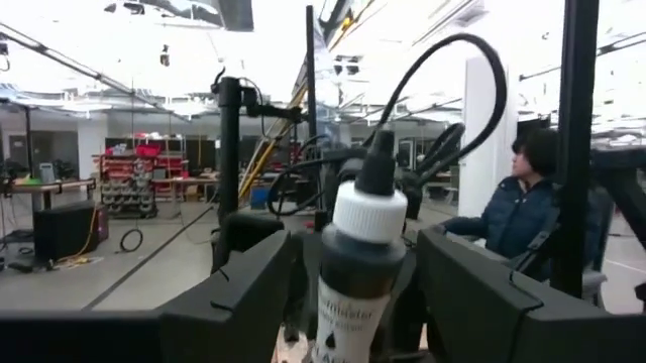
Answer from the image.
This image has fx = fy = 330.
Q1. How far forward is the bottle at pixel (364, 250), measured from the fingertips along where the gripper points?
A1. 0.6 cm

